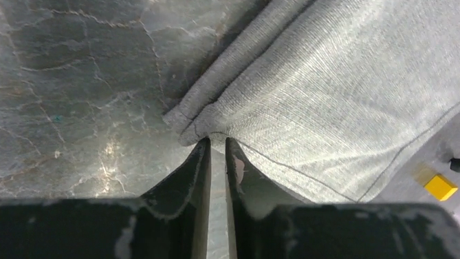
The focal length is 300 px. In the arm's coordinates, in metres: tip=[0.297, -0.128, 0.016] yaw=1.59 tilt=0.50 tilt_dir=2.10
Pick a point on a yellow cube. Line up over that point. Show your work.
Yellow cube: pixel (441, 188)
Where the gripper would land: (215, 140)
Error right in the picture: about 0.345 m
Error up in the picture: about -0.234 m
Picture right, in the arm's axes = (cos(yaw), sin(yaw)) = (cos(1.59), sin(1.59)) = (-0.019, 1.000)
Picture up, in the arm's axes = (-sin(yaw), cos(yaw)) = (-1.000, -0.019)
Move = error right * picture right + error up * picture up = 0.345 * (-0.019, 1.000) + (-0.234) * (-1.000, -0.019) = (0.227, 0.349) m
New position = tip + move = (0.297, -0.128) + (0.227, 0.349) = (0.524, 0.221) m
Distance to move = sqrt(0.227^2 + 0.349^2) = 0.416 m
Lined up already (within 0.02 m)? 0.416 >= 0.02, so no
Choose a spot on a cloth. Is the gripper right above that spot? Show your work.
Cloth: pixel (370, 52)
Where the gripper would land: (215, 140)
Error right in the picture: about 0.099 m
Error up in the picture: about 0.028 m
Picture right, in the arm's axes = (cos(yaw), sin(yaw)) = (cos(1.59), sin(1.59)) = (-0.019, 1.000)
Picture up, in the arm's axes = (-sin(yaw), cos(yaw)) = (-1.000, -0.019)
Move = error right * picture right + error up * picture up = 0.099 * (-0.019, 1.000) + 0.028 * (-1.000, -0.019) = (-0.030, 0.098) m
New position = tip + move = (0.297, -0.128) + (-0.030, 0.098) = (0.267, -0.030) m
Distance to move = sqrt((-0.030)^2 + 0.098^2) = 0.102 m
Lined up (within 0.02 m)? 0.102 >= 0.02, so no
